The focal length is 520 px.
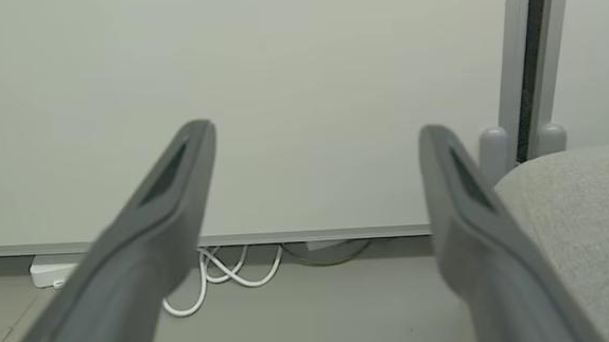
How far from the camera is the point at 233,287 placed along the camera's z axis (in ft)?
2.852

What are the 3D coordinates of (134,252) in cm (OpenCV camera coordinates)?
(-2.5, 1.2, 7.9)

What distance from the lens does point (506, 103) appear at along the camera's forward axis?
0.712 metres

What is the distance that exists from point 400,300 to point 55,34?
24.51 inches

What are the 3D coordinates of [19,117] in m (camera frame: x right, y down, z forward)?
(-0.417, -0.079, 0.767)

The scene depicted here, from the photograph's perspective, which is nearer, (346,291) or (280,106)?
(280,106)

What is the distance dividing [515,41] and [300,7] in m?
0.287

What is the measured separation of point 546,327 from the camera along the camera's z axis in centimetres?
6.7

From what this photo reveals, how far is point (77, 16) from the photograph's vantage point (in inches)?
26.85

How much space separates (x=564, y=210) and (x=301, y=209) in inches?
18.69

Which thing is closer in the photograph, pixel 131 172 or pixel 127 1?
pixel 127 1

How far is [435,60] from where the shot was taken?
0.686 meters

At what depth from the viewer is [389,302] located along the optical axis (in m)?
0.805

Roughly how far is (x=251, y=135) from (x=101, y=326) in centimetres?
69.6

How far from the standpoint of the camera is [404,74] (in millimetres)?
698

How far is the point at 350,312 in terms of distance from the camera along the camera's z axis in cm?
79.5

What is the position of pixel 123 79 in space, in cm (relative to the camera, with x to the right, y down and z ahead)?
(-25.3, -12.8, 72.6)

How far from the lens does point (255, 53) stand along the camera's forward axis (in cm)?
69.4

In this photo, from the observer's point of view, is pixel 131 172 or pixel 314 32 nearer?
pixel 314 32

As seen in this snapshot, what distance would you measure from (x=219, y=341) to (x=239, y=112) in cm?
32.9

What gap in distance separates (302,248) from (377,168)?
0.228 meters
